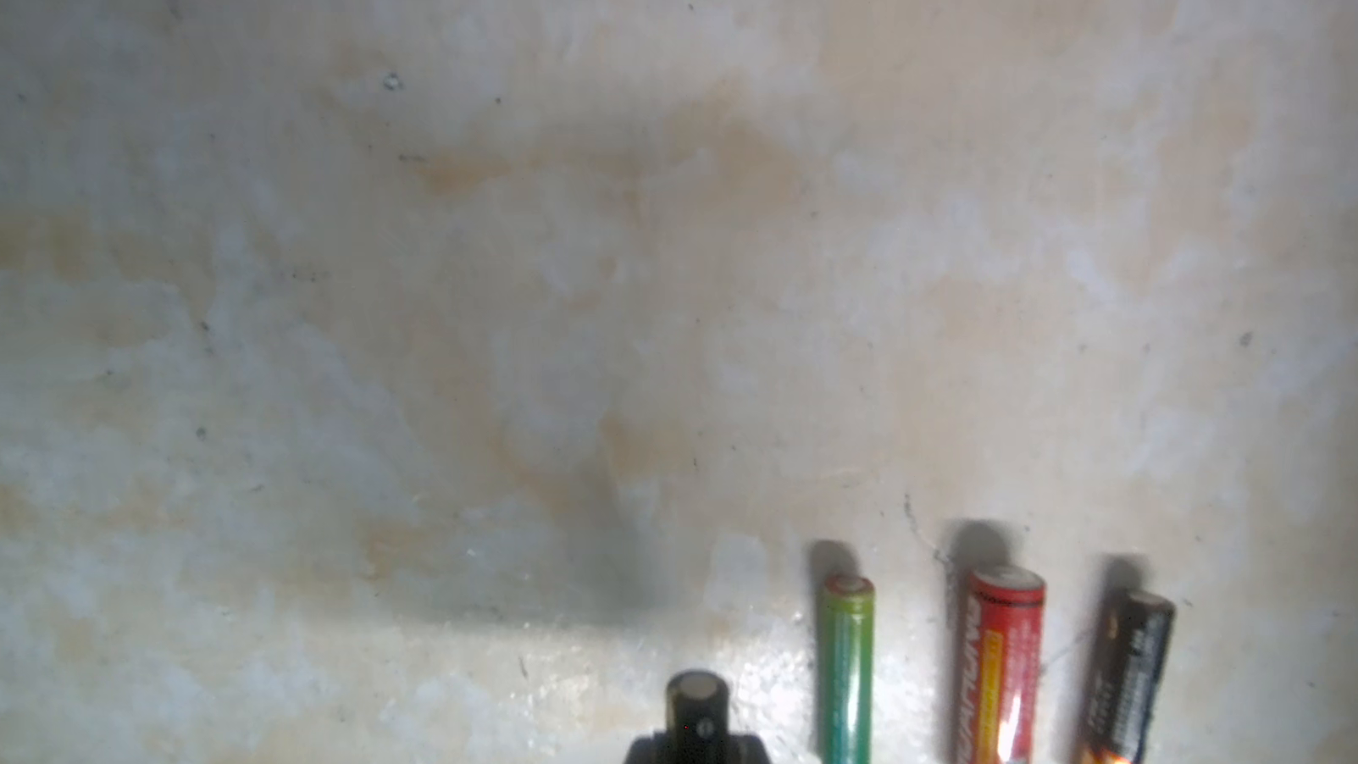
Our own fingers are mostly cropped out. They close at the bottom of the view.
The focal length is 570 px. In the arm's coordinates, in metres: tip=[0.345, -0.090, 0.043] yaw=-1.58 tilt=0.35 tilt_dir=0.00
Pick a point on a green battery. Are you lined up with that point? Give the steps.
Green battery: at (846, 592)
Going straight down, the gripper lands at: (711, 762)
Offset right in the image ≈ 0.026 m
Offset up in the image ≈ 0.020 m
Image right, in the arm's axes = (cos(yaw), sin(yaw)) = (cos(-1.58), sin(-1.58)) = (-0.009, -1.000)
Image up, in the arm's axes = (-sin(yaw), cos(yaw)) = (1.000, -0.009)
Move = offset right * image right + offset up * image up = 0.026 * (-0.009, -1.000) + 0.020 * (1.000, -0.009) = (0.020, -0.026) m
New position = tip + move = (0.345, -0.090) + (0.020, -0.026) = (0.365, -0.116) m
Distance to move = sqrt(0.020^2 + (-0.026)^2) = 0.033 m
Lined up (within 0.02 m)? 0.033 >= 0.02, so no
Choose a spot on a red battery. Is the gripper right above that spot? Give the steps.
Red battery: at (999, 662)
Going straight down, the gripper lands at: (711, 762)
Offset right in the image ≈ 0.055 m
Offset up in the image ≈ 0.009 m
Image right, in the arm's axes = (cos(yaw), sin(yaw)) = (cos(-1.58), sin(-1.58)) = (-0.009, -1.000)
Image up, in the arm's axes = (-sin(yaw), cos(yaw)) = (1.000, -0.009)
Move = offset right * image right + offset up * image up = 0.055 * (-0.009, -1.000) + 0.009 * (1.000, -0.009) = (0.009, -0.055) m
New position = tip + move = (0.345, -0.090) + (0.009, -0.055) = (0.354, -0.145) m
Distance to move = sqrt(0.009^2 + (-0.055)^2) = 0.056 m
Lined up (within 0.02 m)? 0.056 >= 0.02, so no
